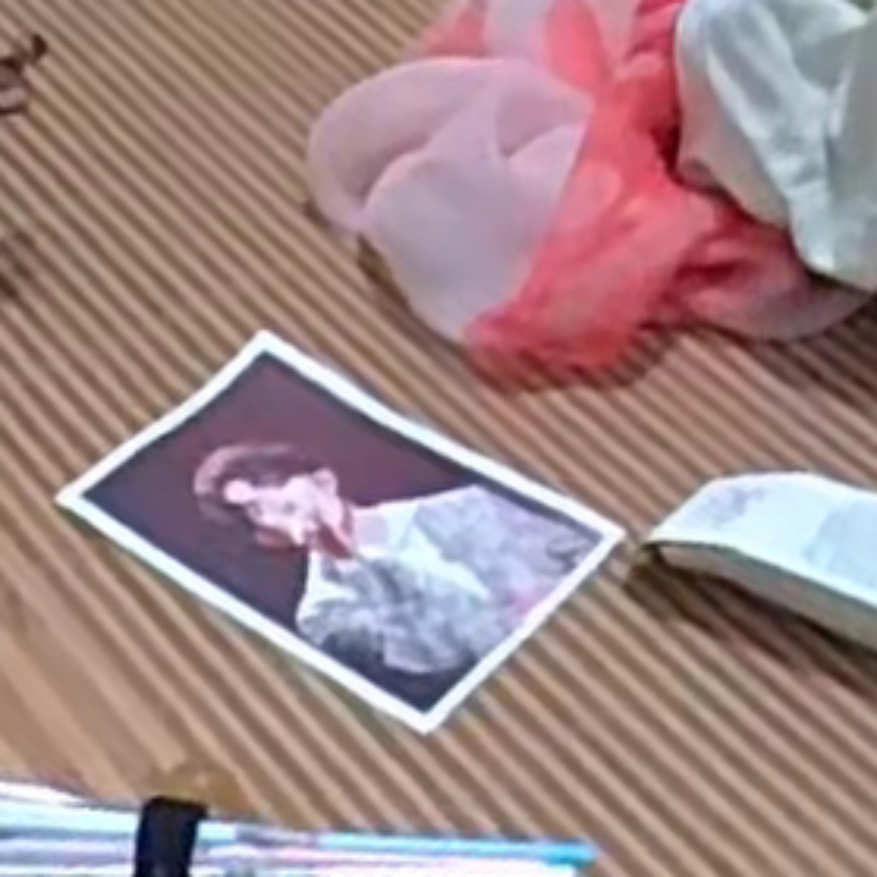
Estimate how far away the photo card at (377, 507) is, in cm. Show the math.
Opposite edges: (59, 493), (623, 536)
Physical span ~ 12.7 cm
Span in pixels = sqrt((623 - 59)**2 + (536 - 493)**2) = 566 px
Focal length ~ 2270 px
Depth = focal length * physical span / span in pixels = 2270 * 12.7 / 566 = 50.9 cm
